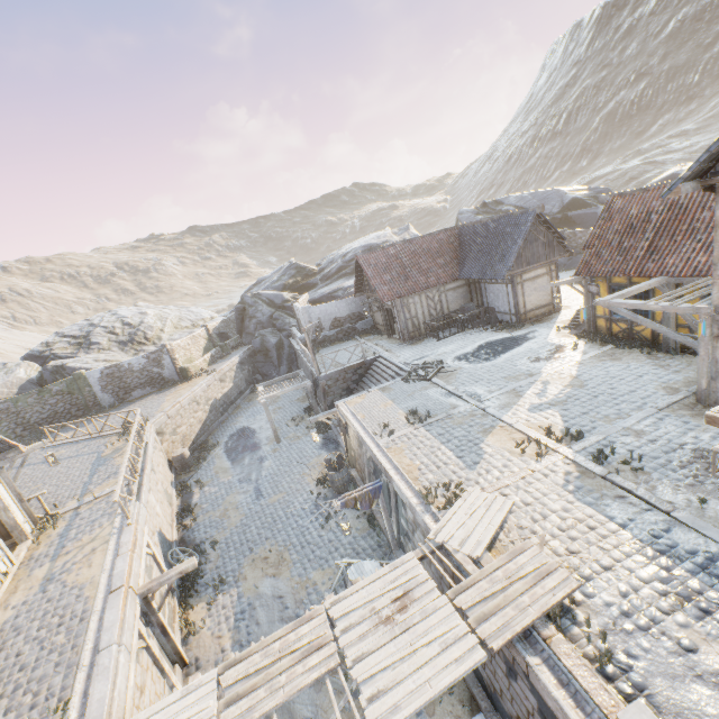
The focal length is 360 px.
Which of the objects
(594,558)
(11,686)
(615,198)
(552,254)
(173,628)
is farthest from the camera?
(552,254)

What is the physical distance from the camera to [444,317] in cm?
2316

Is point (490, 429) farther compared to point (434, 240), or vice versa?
point (434, 240)

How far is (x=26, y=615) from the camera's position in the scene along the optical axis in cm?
935

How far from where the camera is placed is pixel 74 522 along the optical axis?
13.0m

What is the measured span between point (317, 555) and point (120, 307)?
39.7 meters

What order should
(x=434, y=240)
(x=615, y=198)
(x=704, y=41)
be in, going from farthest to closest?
(x=704, y=41)
(x=434, y=240)
(x=615, y=198)

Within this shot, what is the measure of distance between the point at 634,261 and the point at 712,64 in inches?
3655

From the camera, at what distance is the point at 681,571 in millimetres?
6301

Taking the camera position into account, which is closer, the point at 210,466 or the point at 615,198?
the point at 615,198

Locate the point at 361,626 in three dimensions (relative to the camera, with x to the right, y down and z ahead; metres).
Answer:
(0.03, 4.87, 6.57)

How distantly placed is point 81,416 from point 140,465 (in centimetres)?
1524

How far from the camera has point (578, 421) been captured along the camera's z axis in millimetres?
10961

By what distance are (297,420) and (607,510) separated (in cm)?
1902

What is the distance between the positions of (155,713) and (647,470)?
1113 centimetres

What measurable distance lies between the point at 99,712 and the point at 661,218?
2075 cm

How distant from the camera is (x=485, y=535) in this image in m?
7.82

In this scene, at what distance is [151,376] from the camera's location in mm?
28078

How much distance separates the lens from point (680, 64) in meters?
72.1

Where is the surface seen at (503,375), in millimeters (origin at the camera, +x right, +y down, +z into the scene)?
(6083, 686, 15148)

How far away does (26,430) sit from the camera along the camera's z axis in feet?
82.3

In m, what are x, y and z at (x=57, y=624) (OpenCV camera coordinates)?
(-7.39, 6.48, 8.80)

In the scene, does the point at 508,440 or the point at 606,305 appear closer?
the point at 508,440
